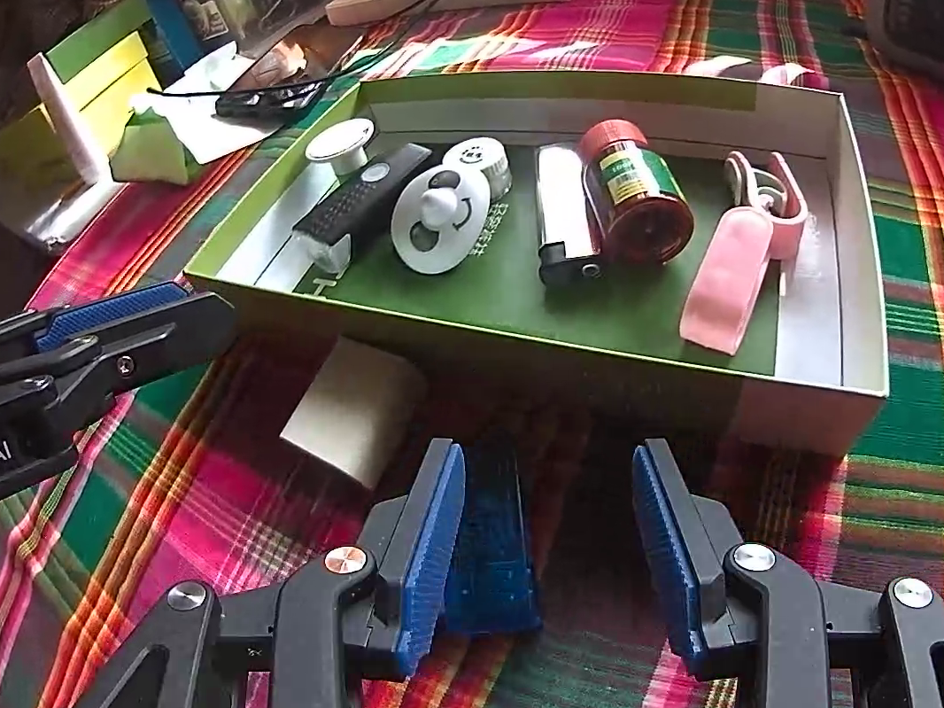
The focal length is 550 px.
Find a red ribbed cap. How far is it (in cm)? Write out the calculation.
Location: (607, 133)
Edges: (578, 146), (639, 129)
Size in the image = √((639 - 578)² + (146 - 129)²) = 63 px
Physical size ≈ 2.5 cm
Distance from the camera = focal length × physical size / size in the image = 550 × 2.5 / 63 = 21.8 cm
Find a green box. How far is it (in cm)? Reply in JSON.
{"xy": [824, 401], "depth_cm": 11.8}
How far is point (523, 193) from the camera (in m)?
0.231
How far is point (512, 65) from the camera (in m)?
0.313
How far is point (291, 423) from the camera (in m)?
0.154
